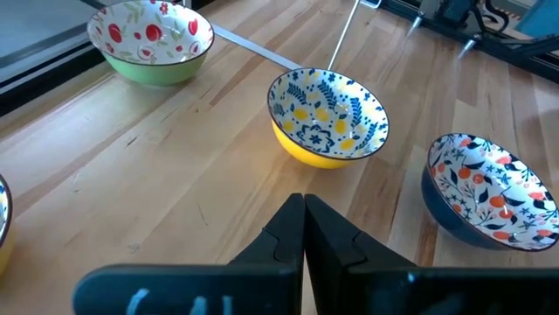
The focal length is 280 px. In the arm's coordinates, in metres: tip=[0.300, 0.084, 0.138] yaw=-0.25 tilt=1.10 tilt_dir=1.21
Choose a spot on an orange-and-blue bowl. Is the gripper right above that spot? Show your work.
Orange-and-blue bowl: at (487, 198)
Spot straight below the gripper: (259, 306)
Gap right in the image ≈ 0.231 m
Gap up in the image ≈ 0.106 m
Image right, in the arm's axes = (cos(yaw), sin(yaw)) = (cos(-0.25), sin(-0.25)) = (0.969, -0.247)
Image up, in the arm's axes = (-sin(yaw), cos(yaw)) = (0.247, 0.969)
Move = gap right · image right + gap up · image up = 0.231 · (0.969, -0.247) + 0.106 · (0.247, 0.969) = (0.250, 0.046) m
Target = tip + move = (0.300, 0.084) + (0.250, 0.046) = (0.550, 0.130) m
Length of the move = √(0.250² + 0.046²) = 0.254 m
Lined up (within 0.02 m)? 0.254 ≥ 0.02, so no
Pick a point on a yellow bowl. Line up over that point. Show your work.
Yellow bowl: at (330, 123)
Spot straight below the gripper: (259, 306)
Gap right in the image ≈ 0.068 m
Gap up in the image ≈ 0.183 m
Image right, in the arm's axes = (cos(yaw), sin(yaw)) = (cos(-0.25), sin(-0.25)) = (0.969, -0.247)
Image up, in the arm's axes = (-sin(yaw), cos(yaw)) = (0.247, 0.969)
Move = gap right · image right + gap up · image up = 0.068 · (0.969, -0.247) + 0.183 · (0.247, 0.969) = (0.111, 0.161) m
Target = tip + move = (0.300, 0.084) + (0.111, 0.161) = (0.411, 0.245) m
Length of the move = √(0.111² + 0.161²) = 0.196 m
Lined up before moving (within 0.02 m)? 0.196 ≥ 0.02, so no
